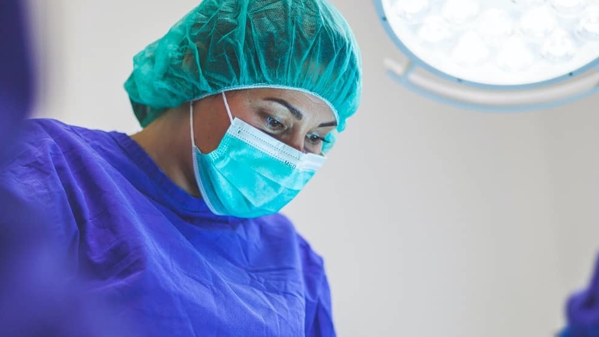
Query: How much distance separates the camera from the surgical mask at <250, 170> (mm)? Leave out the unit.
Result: 1255
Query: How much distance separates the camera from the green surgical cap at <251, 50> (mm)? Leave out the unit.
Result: 1246
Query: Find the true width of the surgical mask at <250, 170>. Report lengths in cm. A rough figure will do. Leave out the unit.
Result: 14
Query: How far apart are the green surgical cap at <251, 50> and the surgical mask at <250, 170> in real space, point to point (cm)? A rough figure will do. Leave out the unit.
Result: 14
